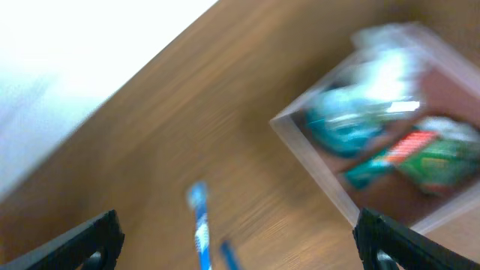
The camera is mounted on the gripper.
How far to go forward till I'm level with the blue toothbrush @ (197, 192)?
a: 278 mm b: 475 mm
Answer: a
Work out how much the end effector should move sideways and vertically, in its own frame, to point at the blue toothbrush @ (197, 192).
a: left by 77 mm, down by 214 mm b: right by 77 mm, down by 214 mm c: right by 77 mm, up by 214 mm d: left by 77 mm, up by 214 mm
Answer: a
